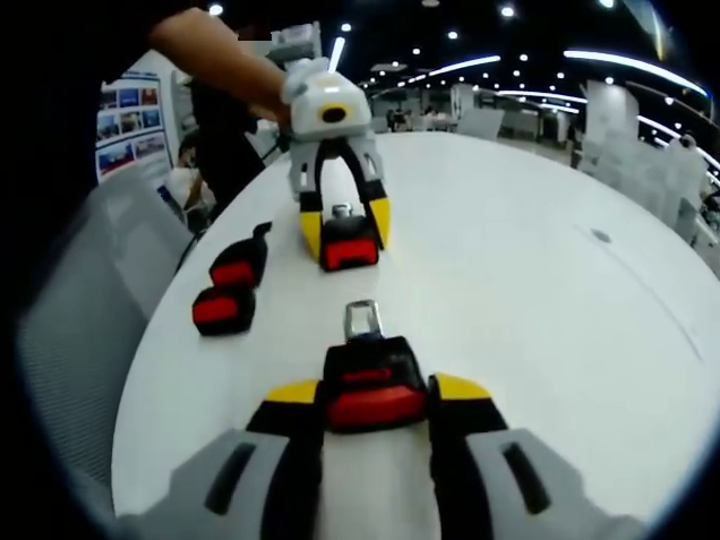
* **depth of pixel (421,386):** 95 mm.
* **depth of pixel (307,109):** 168 mm.
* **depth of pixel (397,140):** 1029 mm.
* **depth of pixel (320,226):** 228 mm.
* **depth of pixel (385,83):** 4667 mm.
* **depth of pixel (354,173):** 237 mm.
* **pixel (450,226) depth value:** 266 mm.
